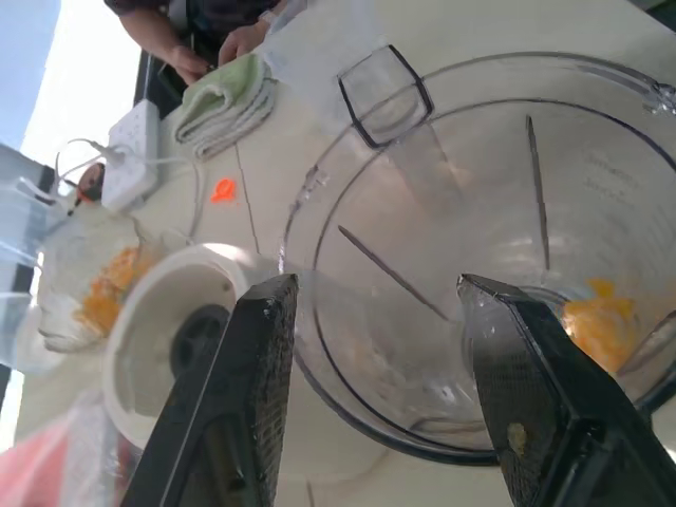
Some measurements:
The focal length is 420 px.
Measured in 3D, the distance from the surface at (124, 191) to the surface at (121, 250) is 10.8 cm.
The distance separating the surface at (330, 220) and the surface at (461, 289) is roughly 8.2 cm.
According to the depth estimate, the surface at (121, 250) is 49.4 cm from the camera.
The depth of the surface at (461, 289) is 9.8 cm.
